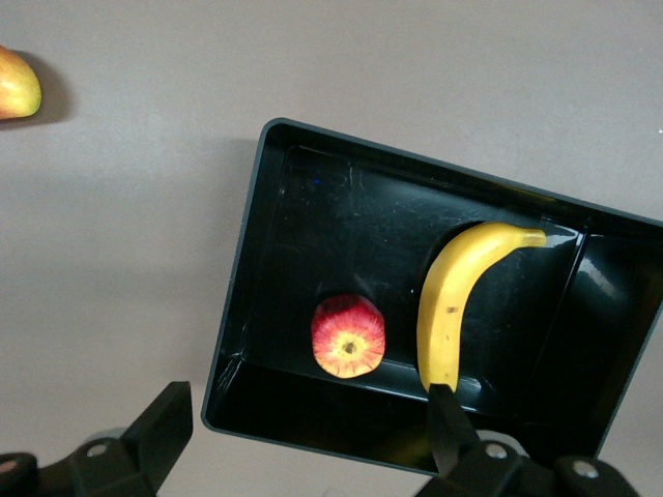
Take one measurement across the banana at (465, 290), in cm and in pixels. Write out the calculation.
Real span ≈ 15.7 cm
Edges: (418, 367), (506, 224)
Span in pixels = √((506 − 418)² + (367 − 224)²) = 168 px
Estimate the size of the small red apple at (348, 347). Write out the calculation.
Real span ≈ 7.2 cm
Edges: (345, 294), (351, 377)
Span in pixels = √((351 − 345)² + (377 − 294)²) = 83 px
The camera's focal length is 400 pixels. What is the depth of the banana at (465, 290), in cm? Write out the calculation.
Depth = focal length × real span / span in pixels = 400 × 15.7 / 168 = 37.4 cm
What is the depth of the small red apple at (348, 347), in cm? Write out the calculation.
Depth = focal length × real span / span in pixels = 400 × 7.2 / 83 = 34.7 cm
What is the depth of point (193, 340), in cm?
40.2
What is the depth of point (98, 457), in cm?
10.1
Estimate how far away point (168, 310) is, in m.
0.395
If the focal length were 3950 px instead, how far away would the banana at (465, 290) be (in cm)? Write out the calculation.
Depth = focal length × real span / span in pixels = 3950 × 15.7 / 168 = 369.1 cm
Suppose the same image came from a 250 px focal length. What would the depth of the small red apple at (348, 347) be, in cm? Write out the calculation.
Depth = focal length × real span / span in pixels = 250 × 7.2 / 83 = 21.7 cm
